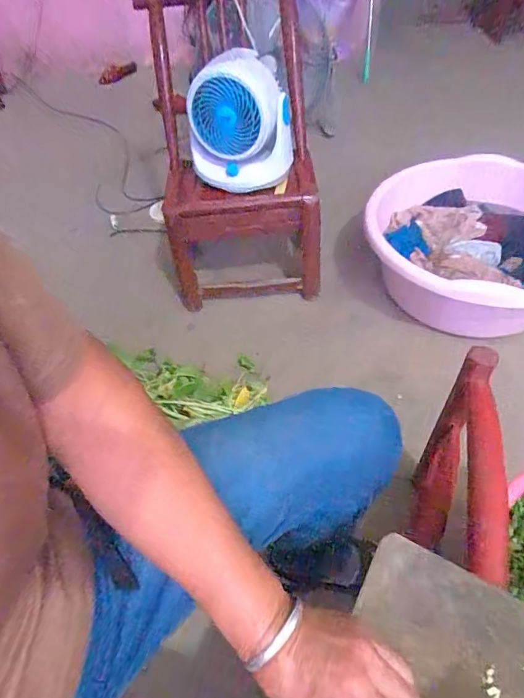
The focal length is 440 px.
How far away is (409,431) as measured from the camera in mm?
945

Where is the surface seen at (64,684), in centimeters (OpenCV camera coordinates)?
(-15.2, 25.8, 33.8)

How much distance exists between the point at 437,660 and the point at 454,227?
1037 mm

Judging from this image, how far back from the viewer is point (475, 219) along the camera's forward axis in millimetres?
1122

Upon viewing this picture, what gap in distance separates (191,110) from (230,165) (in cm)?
13.1

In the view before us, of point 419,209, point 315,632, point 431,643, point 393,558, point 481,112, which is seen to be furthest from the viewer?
point 419,209

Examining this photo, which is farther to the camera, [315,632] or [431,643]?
[431,643]

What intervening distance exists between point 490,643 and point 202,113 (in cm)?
95.7

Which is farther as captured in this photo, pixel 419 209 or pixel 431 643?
pixel 419 209

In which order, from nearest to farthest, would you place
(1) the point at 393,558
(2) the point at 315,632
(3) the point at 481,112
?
(2) the point at 315,632 → (1) the point at 393,558 → (3) the point at 481,112

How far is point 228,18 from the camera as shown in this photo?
883 millimetres

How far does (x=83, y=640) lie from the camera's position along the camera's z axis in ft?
1.18

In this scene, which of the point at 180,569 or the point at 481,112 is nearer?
the point at 180,569

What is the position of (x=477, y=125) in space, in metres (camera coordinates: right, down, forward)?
(0.432, -0.450, 0.881)

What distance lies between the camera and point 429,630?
373 mm

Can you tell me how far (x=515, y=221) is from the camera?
1.08 m

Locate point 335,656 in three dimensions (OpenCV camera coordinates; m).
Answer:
(0.052, 0.216, 0.309)

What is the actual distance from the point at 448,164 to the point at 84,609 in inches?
48.61

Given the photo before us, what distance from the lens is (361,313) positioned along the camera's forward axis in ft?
3.53

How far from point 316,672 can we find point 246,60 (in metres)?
0.96

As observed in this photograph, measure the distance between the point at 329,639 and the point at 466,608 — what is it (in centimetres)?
14.0

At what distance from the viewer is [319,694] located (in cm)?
29.7

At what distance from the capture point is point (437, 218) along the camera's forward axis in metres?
1.15
